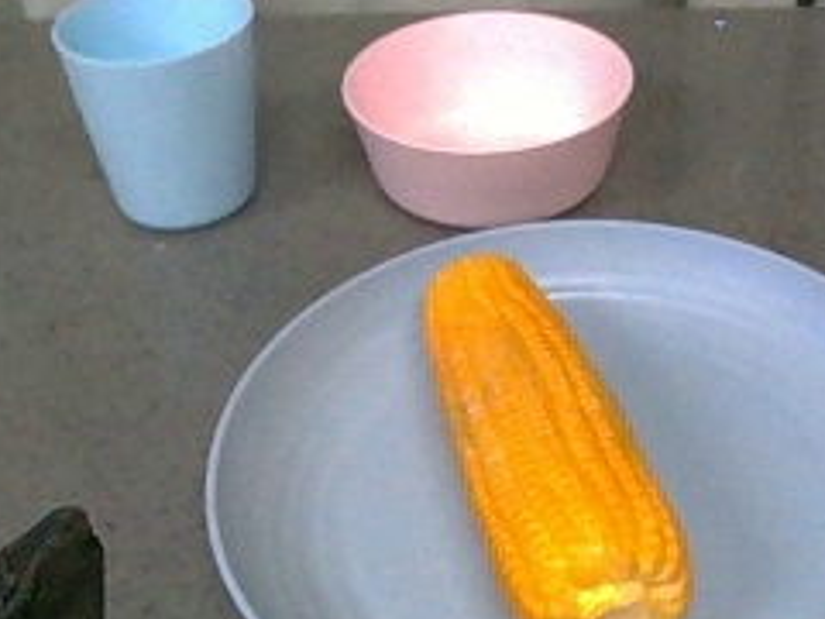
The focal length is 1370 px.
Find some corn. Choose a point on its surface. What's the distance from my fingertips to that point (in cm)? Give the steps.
Where the fingertips would meet: at (658, 540), depth ≈ 10.0 cm
Corn: at (575, 517), depth ≈ 35.4 cm
Ahead = object depth - fingertip depth = 35.4 - 10.0 = 25.4 cm
Right of the fingertips ≈ -0.2 cm
Down from the fingertips ≈ 5.1 cm
Distance = √(ahead² + right² + down²) = √(25.4² + (-0.2)² + 5.1²) = 25.9 cm
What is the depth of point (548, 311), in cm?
43.9
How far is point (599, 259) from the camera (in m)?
0.498
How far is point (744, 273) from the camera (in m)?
0.484
